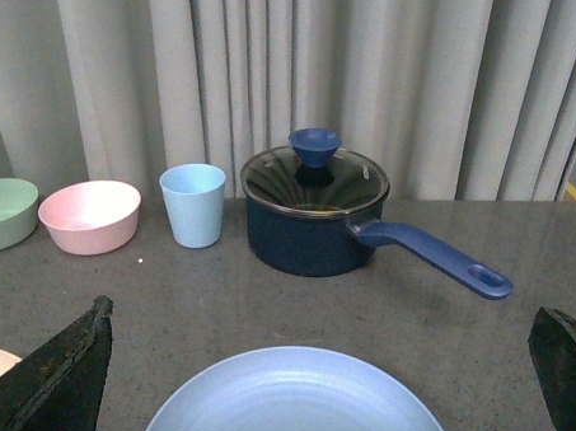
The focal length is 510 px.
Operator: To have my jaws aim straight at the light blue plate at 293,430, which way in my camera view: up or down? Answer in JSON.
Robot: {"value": "down"}
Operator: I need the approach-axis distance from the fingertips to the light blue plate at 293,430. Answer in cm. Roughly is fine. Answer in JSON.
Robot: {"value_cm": 17}
